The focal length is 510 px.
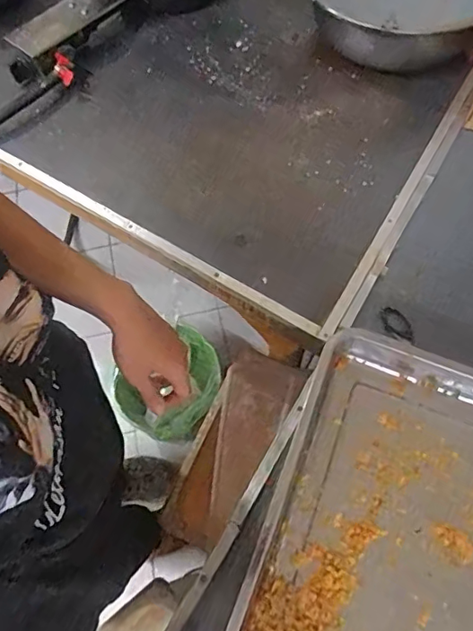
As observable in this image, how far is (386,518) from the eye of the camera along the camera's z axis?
599 mm

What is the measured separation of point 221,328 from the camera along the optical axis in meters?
1.525

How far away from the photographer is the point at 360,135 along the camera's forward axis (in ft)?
2.648

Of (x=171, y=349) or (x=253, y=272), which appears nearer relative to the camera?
(x=171, y=349)

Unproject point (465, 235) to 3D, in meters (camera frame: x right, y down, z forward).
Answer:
(0.319, -0.115, 0.727)

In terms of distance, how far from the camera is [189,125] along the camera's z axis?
839mm

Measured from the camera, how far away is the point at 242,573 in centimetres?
57.9

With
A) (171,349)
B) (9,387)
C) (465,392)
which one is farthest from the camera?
(465,392)

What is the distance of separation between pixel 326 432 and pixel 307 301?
16.8 cm

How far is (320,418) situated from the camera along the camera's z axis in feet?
2.069

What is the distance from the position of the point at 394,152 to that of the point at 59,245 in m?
0.537

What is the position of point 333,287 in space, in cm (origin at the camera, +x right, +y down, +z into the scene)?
(13.0, -4.0, 70.0)

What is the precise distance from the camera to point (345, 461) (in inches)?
24.32

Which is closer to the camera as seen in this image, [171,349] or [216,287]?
[171,349]

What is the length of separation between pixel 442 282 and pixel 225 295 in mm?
295

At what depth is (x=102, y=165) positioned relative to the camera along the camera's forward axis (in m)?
0.800

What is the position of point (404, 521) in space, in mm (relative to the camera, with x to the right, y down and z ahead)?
(181, 221, 598)

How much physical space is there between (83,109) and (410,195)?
0.562 meters

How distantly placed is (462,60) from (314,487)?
0.679 meters

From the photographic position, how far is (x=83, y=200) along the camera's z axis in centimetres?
75.9

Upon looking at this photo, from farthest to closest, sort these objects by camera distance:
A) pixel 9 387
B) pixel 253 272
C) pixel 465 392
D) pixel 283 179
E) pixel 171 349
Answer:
pixel 283 179 → pixel 253 272 → pixel 465 392 → pixel 171 349 → pixel 9 387

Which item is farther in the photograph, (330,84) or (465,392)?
(330,84)

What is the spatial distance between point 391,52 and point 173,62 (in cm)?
38.3
